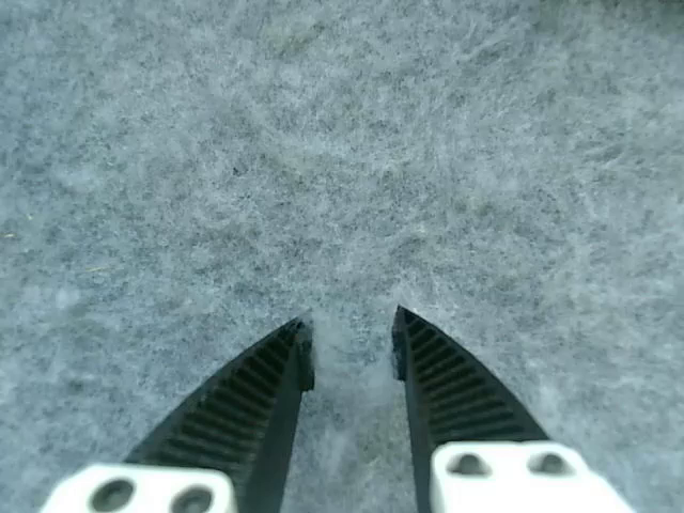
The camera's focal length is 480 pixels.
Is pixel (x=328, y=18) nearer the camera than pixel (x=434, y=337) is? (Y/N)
N
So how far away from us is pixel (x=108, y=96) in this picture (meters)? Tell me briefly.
0.139 m, roughly.
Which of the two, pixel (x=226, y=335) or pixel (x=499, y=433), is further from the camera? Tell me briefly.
Farther: pixel (x=226, y=335)
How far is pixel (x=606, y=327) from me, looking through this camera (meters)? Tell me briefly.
Roughly 0.125 m.
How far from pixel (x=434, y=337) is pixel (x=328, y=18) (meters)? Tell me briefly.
About 0.093 m apart.
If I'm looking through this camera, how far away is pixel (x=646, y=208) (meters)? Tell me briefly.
The depth is 0.127 m.
